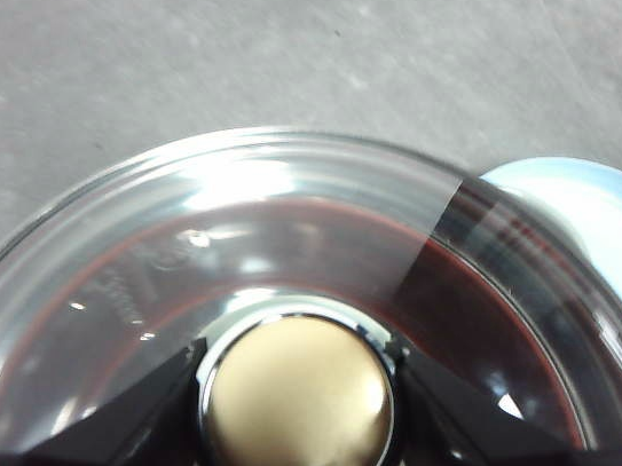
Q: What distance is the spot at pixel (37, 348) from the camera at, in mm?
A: 182 mm
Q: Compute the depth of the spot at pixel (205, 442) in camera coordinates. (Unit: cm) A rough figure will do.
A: 11 cm
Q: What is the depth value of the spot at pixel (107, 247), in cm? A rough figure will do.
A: 19 cm
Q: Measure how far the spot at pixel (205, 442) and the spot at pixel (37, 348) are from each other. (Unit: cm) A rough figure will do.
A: 11 cm
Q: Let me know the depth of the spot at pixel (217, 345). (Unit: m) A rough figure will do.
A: 0.12 m
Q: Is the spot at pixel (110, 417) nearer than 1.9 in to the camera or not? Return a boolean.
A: false
